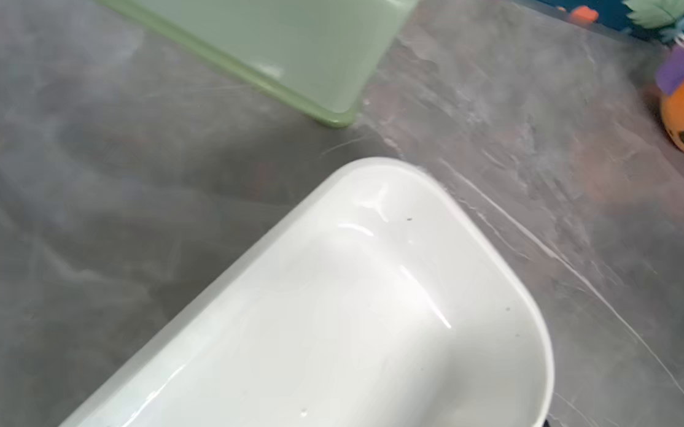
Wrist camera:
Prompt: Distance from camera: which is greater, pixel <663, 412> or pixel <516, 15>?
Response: pixel <516, 15>

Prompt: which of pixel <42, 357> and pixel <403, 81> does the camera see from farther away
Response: pixel <403, 81>

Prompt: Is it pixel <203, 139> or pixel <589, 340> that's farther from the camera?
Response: pixel <589, 340>

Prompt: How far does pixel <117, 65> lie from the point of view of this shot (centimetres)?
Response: 24.7 centimeters

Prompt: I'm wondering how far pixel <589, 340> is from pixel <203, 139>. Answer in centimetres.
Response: 32.6 centimeters

